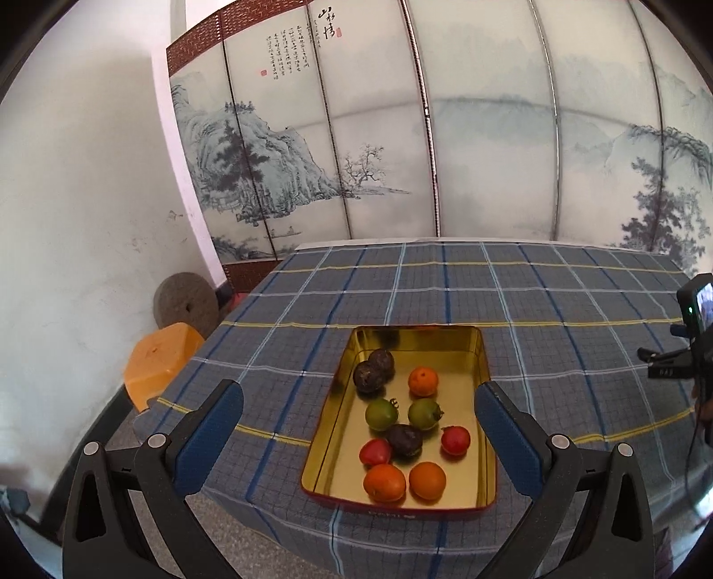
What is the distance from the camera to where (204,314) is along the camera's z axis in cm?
162.1

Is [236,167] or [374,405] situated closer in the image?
[374,405]

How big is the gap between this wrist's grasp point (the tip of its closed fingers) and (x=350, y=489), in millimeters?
200

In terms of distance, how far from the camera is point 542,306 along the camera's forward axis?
1.402 ft

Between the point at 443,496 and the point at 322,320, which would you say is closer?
the point at 443,496

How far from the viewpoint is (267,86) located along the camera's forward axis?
3.358ft

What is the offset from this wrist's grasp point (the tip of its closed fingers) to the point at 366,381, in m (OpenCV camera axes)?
(0.012, 0.068, 0.210)

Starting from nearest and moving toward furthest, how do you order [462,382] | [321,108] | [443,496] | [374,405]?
[443,496]
[374,405]
[462,382]
[321,108]

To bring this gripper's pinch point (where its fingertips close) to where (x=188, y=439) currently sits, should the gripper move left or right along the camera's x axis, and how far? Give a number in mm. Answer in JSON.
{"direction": "left", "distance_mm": 51}

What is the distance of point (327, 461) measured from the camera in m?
0.27

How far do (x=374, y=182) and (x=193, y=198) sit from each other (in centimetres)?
124.8

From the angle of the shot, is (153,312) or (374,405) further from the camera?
(153,312)

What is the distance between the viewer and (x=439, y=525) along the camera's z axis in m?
0.19

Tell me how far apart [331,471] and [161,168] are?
1.91 metres

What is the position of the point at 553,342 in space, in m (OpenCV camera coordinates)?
(0.313, 0.065, 0.352)

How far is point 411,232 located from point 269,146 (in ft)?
2.87

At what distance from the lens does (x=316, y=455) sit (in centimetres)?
25.2

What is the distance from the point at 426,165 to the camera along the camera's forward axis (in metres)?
0.98

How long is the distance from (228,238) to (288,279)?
1.24 m

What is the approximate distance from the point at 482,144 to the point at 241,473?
1152 millimetres

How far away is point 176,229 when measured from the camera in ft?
4.91

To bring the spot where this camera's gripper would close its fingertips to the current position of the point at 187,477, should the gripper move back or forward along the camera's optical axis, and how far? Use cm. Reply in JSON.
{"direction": "back", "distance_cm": 7.4}

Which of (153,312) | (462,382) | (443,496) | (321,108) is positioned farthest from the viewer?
(153,312)

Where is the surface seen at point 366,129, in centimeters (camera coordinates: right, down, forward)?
(3.9, -74.9, 102.7)

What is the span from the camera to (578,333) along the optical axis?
34.9 cm

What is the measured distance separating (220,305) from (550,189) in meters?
2.11

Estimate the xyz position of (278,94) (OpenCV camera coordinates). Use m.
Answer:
(-0.398, -1.045, 1.050)
